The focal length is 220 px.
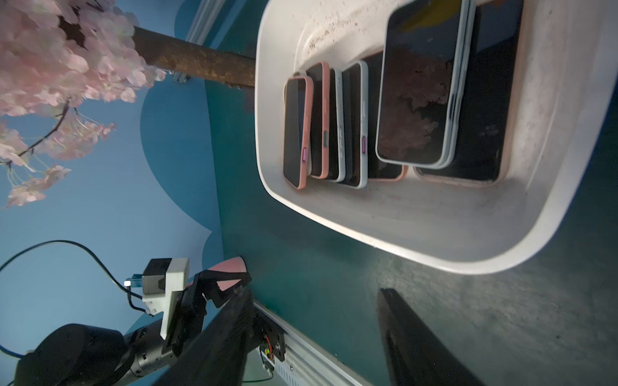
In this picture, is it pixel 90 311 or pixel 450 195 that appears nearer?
pixel 450 195

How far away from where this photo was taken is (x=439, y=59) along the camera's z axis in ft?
0.648

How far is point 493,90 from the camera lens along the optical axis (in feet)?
0.611

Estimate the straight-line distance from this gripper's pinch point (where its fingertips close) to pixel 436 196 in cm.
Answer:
19.8

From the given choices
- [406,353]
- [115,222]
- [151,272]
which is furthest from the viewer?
[115,222]

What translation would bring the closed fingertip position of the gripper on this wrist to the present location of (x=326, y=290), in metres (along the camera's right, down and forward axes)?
(0.030, 0.128, 0.287)

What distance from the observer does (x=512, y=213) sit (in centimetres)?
17.3

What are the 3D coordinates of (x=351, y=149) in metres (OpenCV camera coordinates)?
(0.054, -0.039, 0.278)

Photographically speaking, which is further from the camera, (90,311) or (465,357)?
(90,311)

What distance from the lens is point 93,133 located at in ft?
1.282

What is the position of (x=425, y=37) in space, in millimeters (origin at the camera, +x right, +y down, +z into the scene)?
(111, -127, 205)

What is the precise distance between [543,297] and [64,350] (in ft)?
1.512

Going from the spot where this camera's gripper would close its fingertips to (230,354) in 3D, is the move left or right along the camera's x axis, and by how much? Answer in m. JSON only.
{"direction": "left", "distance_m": 0.030}

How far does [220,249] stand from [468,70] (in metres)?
0.844

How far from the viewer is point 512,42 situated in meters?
0.175

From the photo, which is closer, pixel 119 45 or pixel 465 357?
pixel 465 357

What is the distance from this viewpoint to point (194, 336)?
30.0 cm

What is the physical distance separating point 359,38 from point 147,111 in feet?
2.372

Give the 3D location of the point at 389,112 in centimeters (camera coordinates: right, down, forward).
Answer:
(8.8, -7.1, 23.6)

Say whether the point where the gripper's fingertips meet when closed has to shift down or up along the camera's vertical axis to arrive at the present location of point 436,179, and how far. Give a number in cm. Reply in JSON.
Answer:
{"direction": "up", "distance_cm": 5.4}

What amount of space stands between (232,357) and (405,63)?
0.257 metres

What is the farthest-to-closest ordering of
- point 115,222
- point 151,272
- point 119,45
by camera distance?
point 115,222 > point 119,45 > point 151,272

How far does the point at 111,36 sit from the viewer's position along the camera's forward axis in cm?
29.0

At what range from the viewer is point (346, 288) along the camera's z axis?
34.6 centimetres

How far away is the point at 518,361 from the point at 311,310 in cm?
29.5

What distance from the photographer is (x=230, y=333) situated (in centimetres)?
8.2

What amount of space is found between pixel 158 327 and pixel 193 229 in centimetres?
52.0
